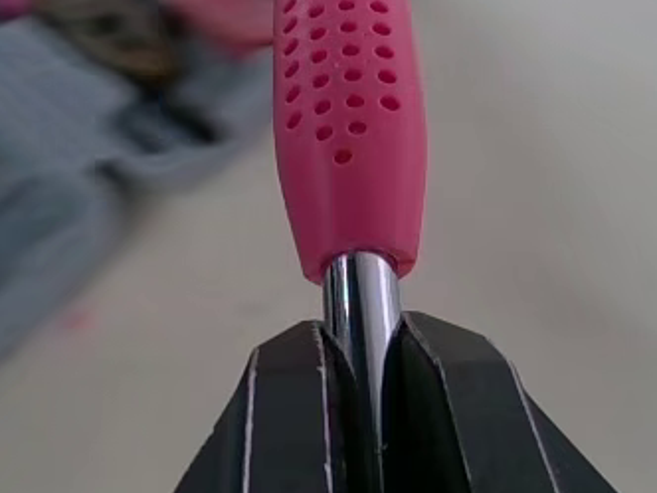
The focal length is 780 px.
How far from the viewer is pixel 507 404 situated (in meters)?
0.068

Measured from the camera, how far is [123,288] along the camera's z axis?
224 mm

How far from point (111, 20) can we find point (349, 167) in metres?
0.175

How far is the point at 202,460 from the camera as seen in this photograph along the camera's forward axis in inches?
2.59

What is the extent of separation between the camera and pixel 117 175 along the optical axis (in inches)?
8.79

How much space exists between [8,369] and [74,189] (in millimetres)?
56

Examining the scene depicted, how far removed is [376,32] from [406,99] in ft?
0.040

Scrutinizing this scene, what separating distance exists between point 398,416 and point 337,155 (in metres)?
0.038

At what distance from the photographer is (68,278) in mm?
208

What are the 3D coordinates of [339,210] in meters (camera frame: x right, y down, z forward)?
(0.001, -0.005, 0.099)

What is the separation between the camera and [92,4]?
9.84 inches

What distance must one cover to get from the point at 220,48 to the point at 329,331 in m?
0.177

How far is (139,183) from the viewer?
223 millimetres

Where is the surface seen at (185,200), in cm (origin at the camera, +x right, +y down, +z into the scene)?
(-4.5, -1.4, 23.8)

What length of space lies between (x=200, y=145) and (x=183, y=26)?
45 mm

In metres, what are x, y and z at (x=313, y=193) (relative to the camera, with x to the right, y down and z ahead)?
(-0.002, -0.007, 0.103)

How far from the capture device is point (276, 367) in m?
0.078

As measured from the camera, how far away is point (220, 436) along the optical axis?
68 mm
